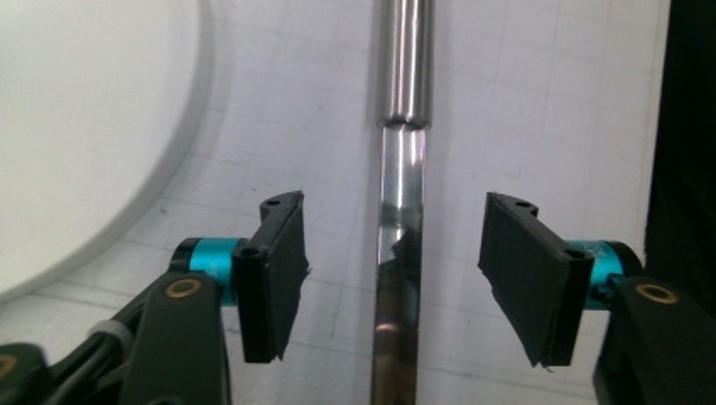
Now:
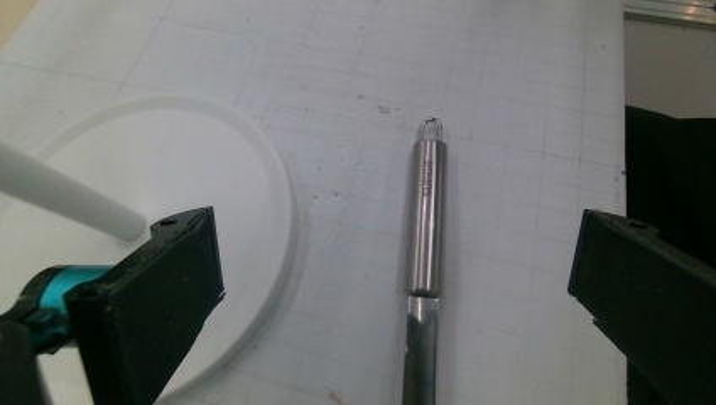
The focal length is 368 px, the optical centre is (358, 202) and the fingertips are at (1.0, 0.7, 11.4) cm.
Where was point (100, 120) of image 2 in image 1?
out of view
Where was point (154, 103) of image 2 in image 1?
out of view
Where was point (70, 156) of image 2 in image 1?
out of view
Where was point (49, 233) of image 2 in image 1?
out of view
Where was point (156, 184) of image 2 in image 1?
out of view
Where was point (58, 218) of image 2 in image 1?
out of view
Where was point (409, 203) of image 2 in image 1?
[381, 6]
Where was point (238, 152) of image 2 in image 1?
out of view
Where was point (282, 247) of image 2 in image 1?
[189, 63]
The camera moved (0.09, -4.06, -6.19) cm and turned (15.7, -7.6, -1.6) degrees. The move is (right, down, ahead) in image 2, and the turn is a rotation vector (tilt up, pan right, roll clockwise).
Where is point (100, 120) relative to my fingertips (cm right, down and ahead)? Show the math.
Match in image 1: out of view, so can't triangulate
Depth ≈ 26.6 cm
Right of the camera ≈ -18.9 cm
Down from the camera ≈ -6.0 cm
Offset = (right, down, depth) − fingertips = (-18.9, -6.0, 26.6) − (1.0, 0.7, 11.4) = (-19.9, -6.7, 15.2) cm
Would the fingertips close on that exact spot? no
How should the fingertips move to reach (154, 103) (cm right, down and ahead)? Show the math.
Match in image 1: out of view, so can't triangulate
Depth ≈ 26.9 cm
Right of the camera = (x − centre x) × depth / focal length = (154 − 358) × 26.9 / 368 = -14.9 cm
Down from the camera = (y − centre y) × depth / focal length = (103 − 202) × 26.9 / 368 = -7.2 cm
Offset = (right, down, depth) − fingertips = (-14.9, -7.2, 26.9) − (1.0, 0.7, 11.4) = (-15.9, -7.9, 15.5) cm
Would the fingertips close on that exact spot? no
